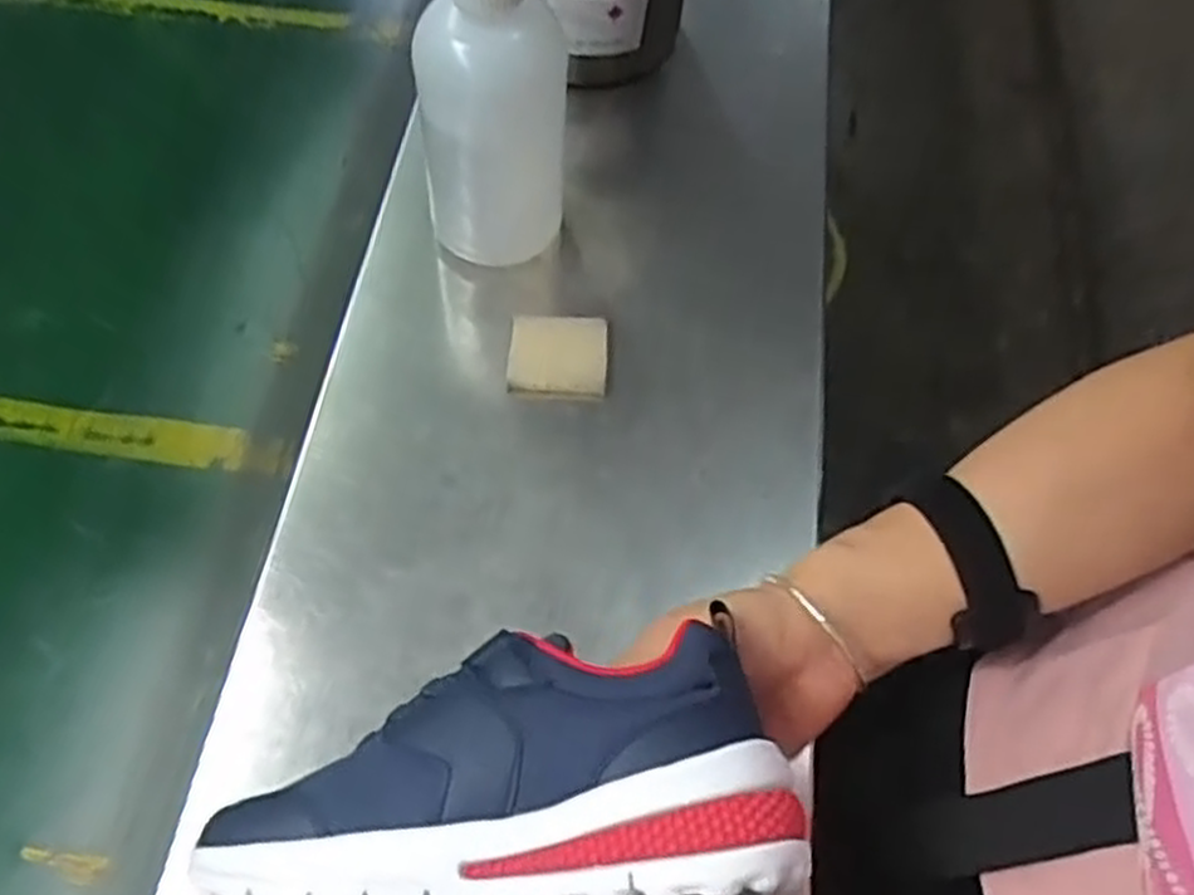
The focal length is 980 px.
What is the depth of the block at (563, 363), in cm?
52.5
